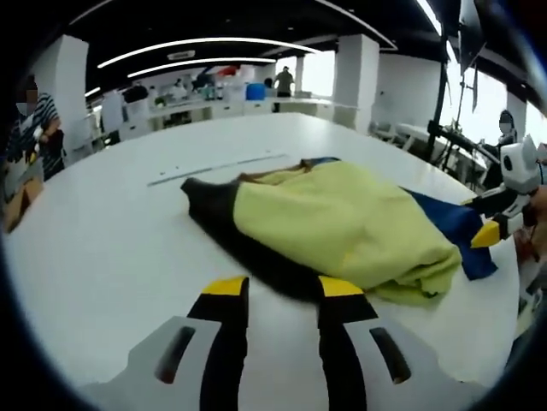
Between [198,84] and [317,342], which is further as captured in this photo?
[198,84]

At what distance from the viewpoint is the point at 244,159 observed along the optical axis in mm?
354

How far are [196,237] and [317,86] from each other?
17.480ft

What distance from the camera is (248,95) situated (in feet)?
6.727

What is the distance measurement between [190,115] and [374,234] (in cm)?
463.8

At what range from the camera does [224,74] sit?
4.478 meters

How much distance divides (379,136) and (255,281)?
10.605ft

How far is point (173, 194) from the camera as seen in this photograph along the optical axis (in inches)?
9.54

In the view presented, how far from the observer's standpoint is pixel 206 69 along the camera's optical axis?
420.3cm

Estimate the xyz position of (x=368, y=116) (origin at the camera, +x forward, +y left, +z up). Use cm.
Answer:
(335.4, -193.5, 187.2)

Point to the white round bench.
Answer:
(111,248)

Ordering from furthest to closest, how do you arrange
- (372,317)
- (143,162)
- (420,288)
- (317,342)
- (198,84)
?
(198,84) → (143,162) → (420,288) → (317,342) → (372,317)

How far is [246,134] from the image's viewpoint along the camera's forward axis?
0.529m

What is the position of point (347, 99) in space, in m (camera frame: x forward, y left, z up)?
(3.301, -1.439, 2.211)

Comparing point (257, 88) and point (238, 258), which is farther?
point (257, 88)

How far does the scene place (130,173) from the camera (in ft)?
1.028

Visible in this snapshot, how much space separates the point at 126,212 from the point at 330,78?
5.071 metres

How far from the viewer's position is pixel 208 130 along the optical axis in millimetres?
598
